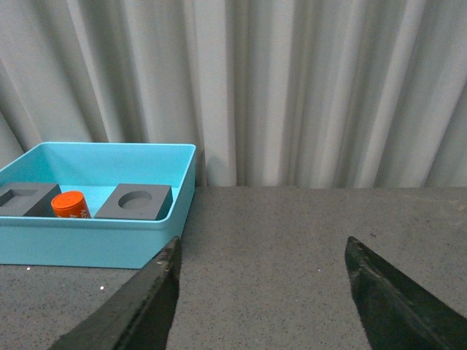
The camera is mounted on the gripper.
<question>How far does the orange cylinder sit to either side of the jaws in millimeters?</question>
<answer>258 left</answer>
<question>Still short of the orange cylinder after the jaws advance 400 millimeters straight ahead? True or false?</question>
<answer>false</answer>
